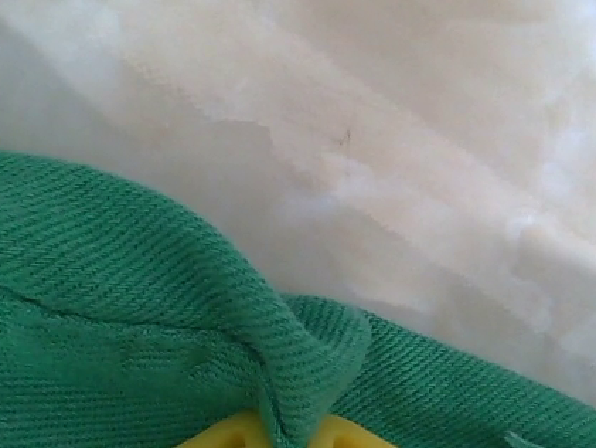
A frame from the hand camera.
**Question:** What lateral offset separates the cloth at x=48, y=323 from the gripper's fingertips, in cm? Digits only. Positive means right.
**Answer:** -3.6

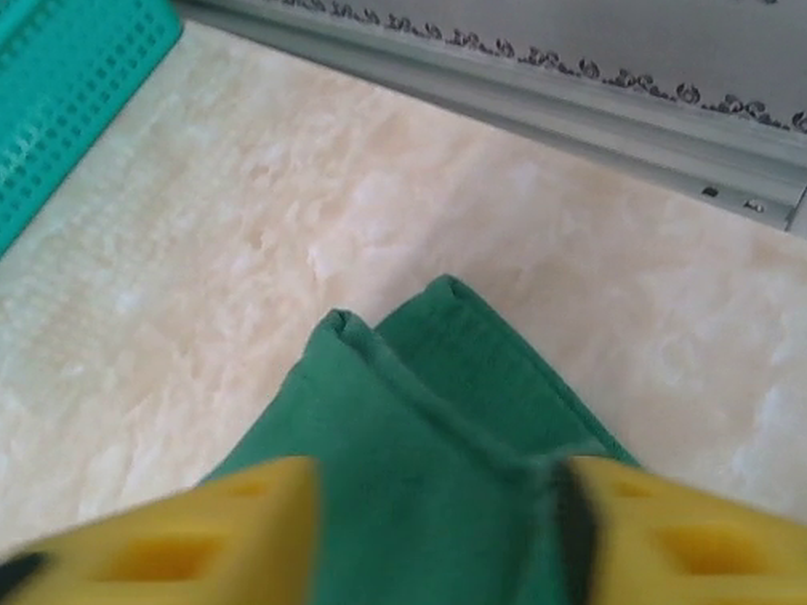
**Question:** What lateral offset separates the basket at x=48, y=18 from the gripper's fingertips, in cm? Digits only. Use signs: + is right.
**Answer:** -24.1

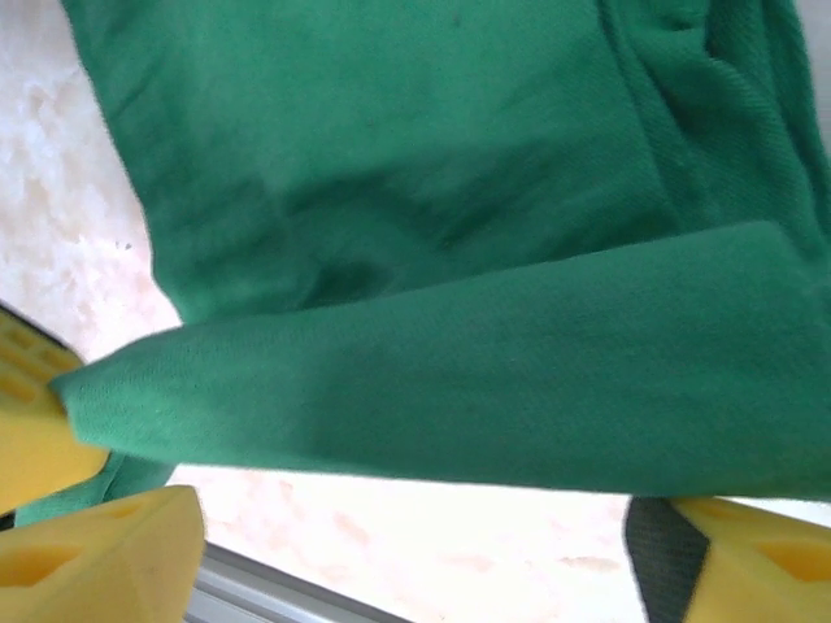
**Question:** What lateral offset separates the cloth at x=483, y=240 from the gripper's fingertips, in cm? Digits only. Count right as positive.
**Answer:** +2.3

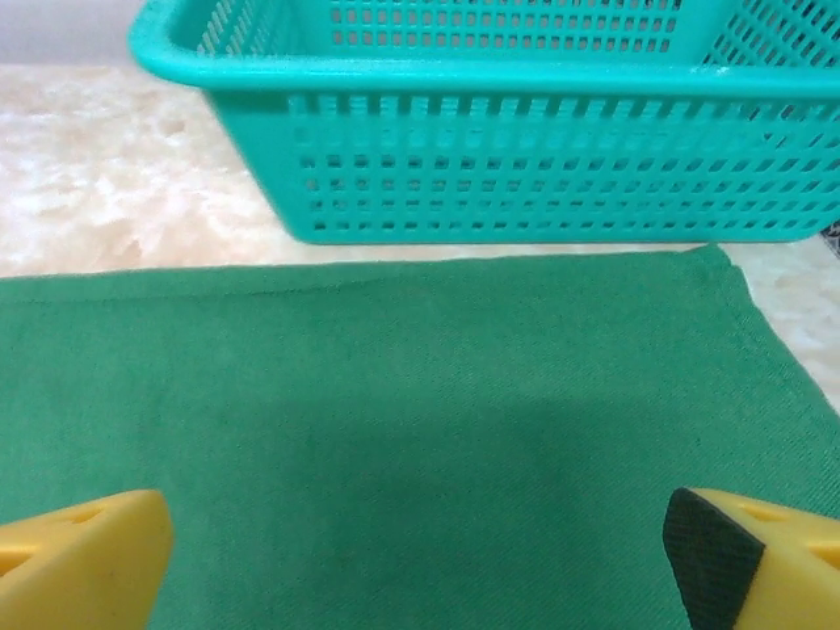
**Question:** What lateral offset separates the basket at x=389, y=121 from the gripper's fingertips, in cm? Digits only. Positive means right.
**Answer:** -1.1

